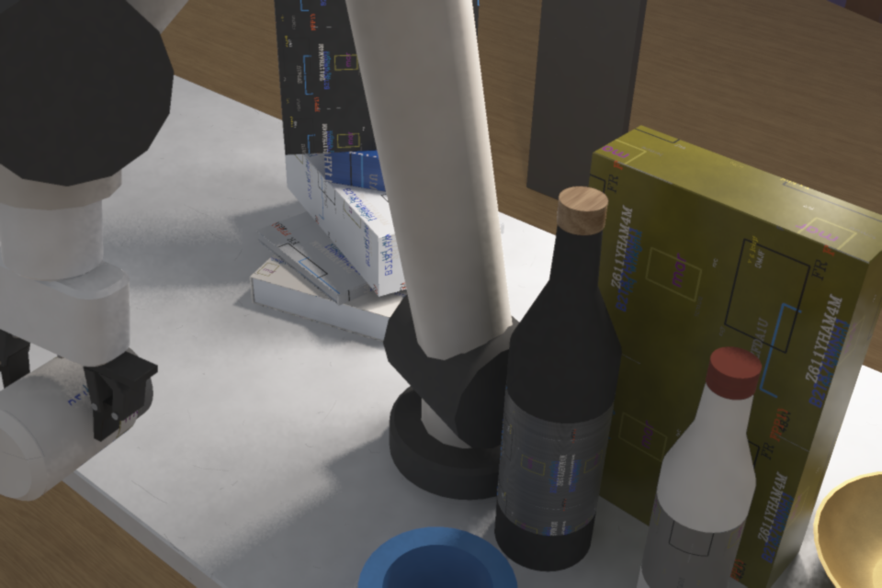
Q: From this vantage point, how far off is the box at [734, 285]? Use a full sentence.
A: Relative to the camera, the box at [734, 285] sits at a depth of 0.661 meters.
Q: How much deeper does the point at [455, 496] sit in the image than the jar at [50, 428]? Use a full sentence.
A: How much farther the point at [455, 496] is than the jar at [50, 428] from the camera: 0.232 meters.
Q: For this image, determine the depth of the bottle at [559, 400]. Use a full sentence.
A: The bottle at [559, 400] has a depth from the camera of 0.679 meters.
